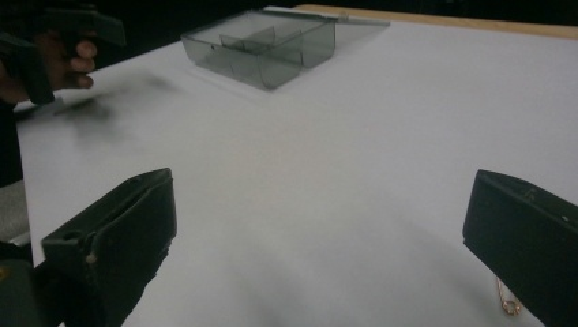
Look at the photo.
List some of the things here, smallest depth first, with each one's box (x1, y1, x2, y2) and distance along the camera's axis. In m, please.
- copper safety pin: [496, 278, 522, 316]; 0.130 m
- clear plastic box: [181, 11, 335, 89]; 0.338 m

